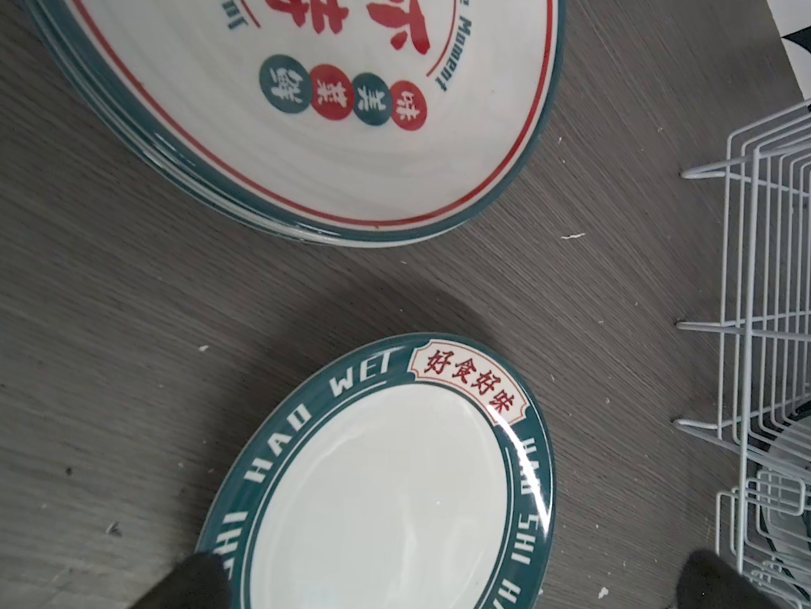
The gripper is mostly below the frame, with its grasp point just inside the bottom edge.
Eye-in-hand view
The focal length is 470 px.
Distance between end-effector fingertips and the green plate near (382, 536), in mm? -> Approx. 121 millimetres
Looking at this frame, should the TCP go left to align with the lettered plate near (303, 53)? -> Yes
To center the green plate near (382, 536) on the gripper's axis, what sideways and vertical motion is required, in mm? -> 26 millimetres left, 86 millimetres down
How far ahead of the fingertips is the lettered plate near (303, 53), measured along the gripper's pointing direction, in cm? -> Approx. 12.2 centimetres
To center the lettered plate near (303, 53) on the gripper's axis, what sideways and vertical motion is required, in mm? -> 48 millimetres left, 90 millimetres up
